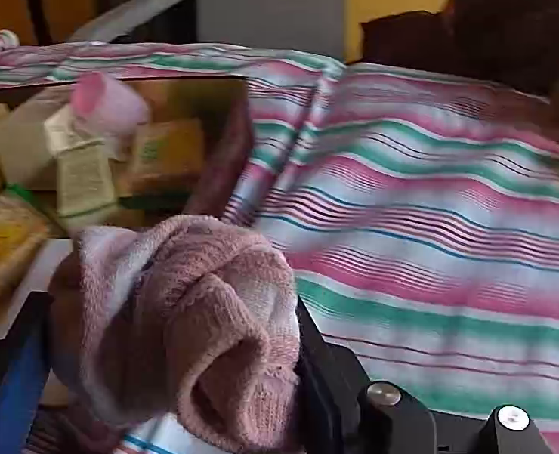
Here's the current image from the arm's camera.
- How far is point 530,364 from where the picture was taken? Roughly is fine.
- Its depth is about 204 millimetres.
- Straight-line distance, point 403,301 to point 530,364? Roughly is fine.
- 79 millimetres
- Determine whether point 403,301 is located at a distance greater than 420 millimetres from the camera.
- No
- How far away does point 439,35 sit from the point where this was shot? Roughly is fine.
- About 498 millimetres.
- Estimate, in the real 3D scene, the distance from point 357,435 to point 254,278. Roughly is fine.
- They're about 37 millimetres apart.
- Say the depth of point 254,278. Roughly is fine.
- I'd estimate 91 millimetres.
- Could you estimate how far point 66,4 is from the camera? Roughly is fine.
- Close to 1187 millimetres.
